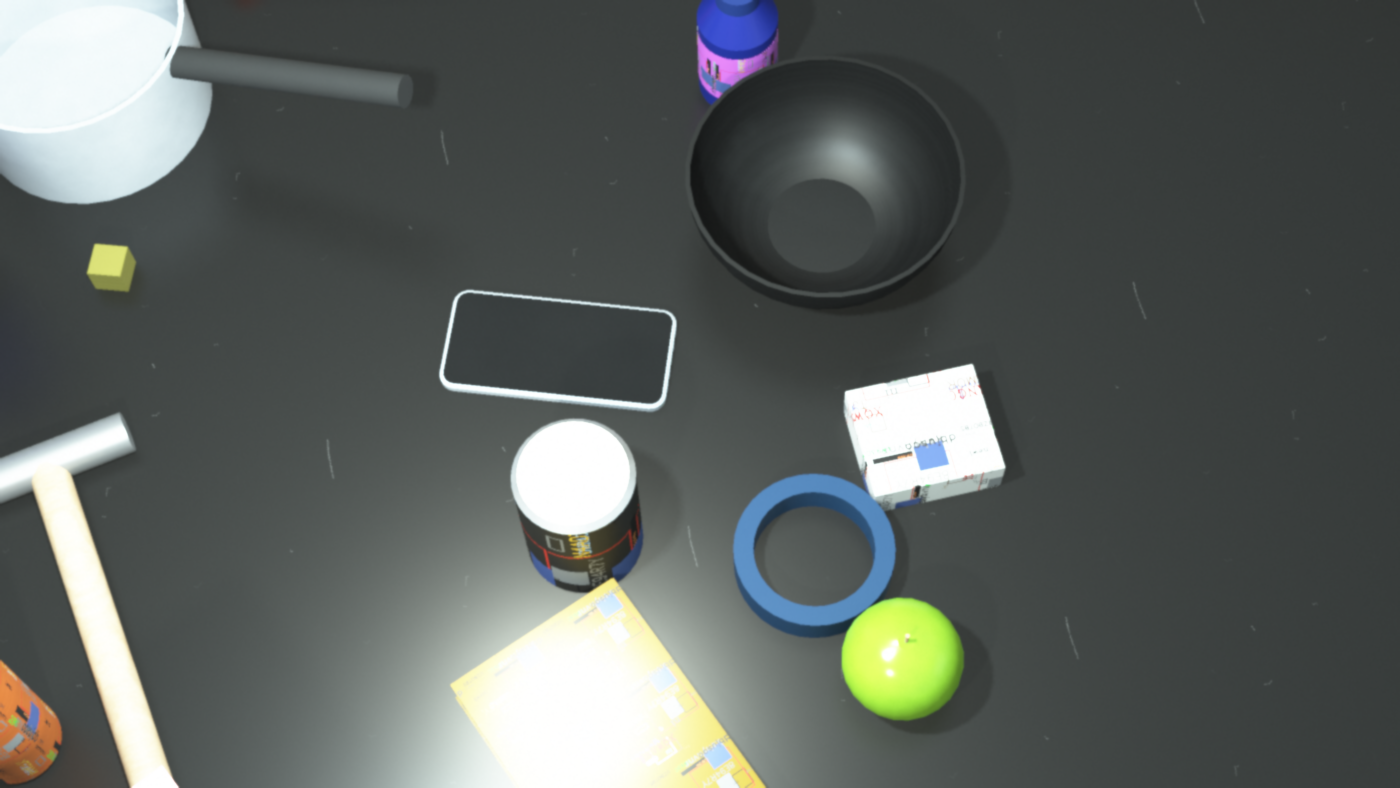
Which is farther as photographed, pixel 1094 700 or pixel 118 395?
pixel 118 395

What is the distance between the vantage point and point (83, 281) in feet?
4.706

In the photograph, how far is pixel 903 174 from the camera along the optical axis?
4.715 ft

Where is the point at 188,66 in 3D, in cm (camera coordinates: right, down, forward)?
(-33.7, -21.5, 139.4)

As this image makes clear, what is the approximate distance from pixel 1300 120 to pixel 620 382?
51.0 centimetres

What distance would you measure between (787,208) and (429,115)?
26.2 centimetres

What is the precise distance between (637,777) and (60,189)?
0.573 m

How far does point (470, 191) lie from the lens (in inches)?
57.43

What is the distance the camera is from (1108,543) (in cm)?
134.1

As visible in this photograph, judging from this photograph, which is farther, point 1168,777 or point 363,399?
point 363,399

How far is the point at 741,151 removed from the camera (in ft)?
4.717

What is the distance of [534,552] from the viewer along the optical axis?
1.299 metres

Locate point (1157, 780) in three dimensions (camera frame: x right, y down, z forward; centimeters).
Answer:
(27.6, 23.3, 127.6)

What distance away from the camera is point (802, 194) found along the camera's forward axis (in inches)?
57.01

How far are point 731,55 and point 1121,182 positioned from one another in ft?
0.926

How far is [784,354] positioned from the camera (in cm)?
140.1
